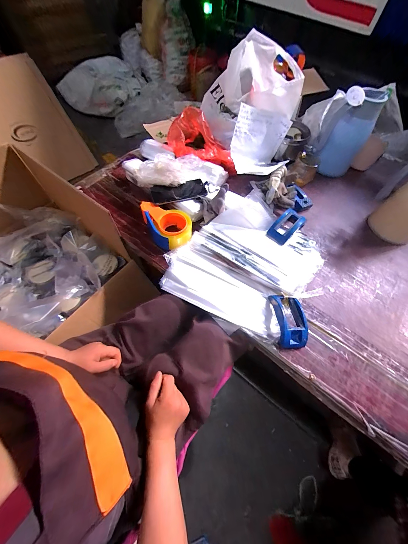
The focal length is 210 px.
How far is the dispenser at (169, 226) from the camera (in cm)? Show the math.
Edge pixels: (144, 221), (192, 221)
True size ≈ 13.8 cm
Size in pixels = 192 − 144 = 48 px
Distance from the camera = focal length × true size / size in pixels = 210 × 13.8 / 48 = 60.4 cm
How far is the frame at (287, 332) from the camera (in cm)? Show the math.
Edge pixels: (283, 295), (293, 349)
True size ≈ 12.9 cm
Size in pixels = √((293 − 283)² + (349 − 295)²) = 55 px
Distance from the camera = focal length × true size / size in pixels = 210 × 12.9 / 55 = 49.3 cm
